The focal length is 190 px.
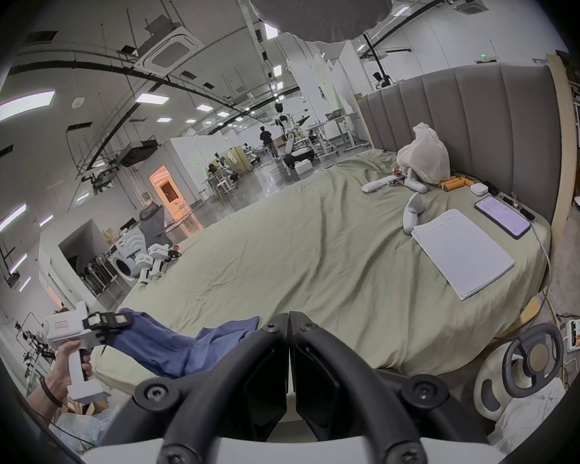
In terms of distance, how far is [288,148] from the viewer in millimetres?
4005

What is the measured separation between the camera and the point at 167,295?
2.287 ft

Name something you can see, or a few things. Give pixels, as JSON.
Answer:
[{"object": "phone", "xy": [501, 216]}]

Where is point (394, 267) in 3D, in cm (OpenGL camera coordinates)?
(21.2, -7.2, -34.3)

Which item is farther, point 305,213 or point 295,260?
point 305,213

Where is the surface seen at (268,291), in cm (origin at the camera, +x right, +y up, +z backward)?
(-5.4, -14.9, -46.1)

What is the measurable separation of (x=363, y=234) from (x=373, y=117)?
807 millimetres

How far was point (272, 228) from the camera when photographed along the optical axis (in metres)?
0.77

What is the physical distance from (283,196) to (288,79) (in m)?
7.10

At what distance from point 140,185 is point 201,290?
8263mm

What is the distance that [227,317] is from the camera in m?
0.43

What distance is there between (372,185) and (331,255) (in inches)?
13.78

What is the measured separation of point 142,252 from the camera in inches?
77.41

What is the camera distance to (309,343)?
0.240 feet

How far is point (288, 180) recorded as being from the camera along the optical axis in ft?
11.76

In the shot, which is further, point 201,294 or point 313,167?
point 313,167

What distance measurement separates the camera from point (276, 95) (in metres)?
6.00

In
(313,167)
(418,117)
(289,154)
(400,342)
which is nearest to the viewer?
(400,342)
